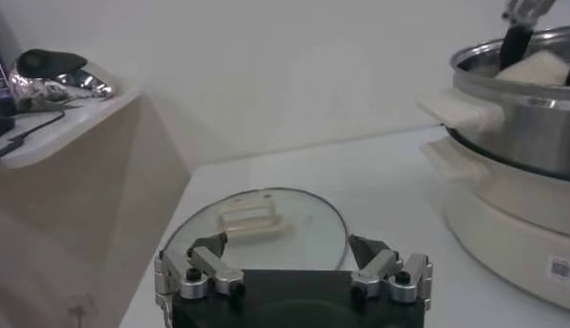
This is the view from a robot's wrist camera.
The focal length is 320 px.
Q1. The steamer at pixel (x=527, y=109) and the point at (x=271, y=150): which of them is farther from the lens? Reply in plain English.
A1. The point at (x=271, y=150), I'd say.

Q2. The point at (x=514, y=228) and the point at (x=318, y=140): which of them is farther from the lens? Reply in plain English.
A2. The point at (x=318, y=140), I'd say.

Q3. The point at (x=303, y=148) and the point at (x=530, y=14): which of them is farther from the lens? Reply in plain English.
A3. The point at (x=303, y=148), I'd say.

Q4. The point at (x=66, y=284) and the point at (x=78, y=10): which of them is farther from the lens? Reply in plain English.
A4. The point at (x=66, y=284), I'd say.

Q5. How far apart are the point at (x=514, y=228) and the steamer at pixel (x=527, y=109) in real space, point to point in mm? Reply in plain English.
A5. Just about 121 mm.

Q6. distance the point at (x=530, y=14) and the point at (x=271, y=150)
[mm] Reply in plain English.
A6. 524 mm or so.

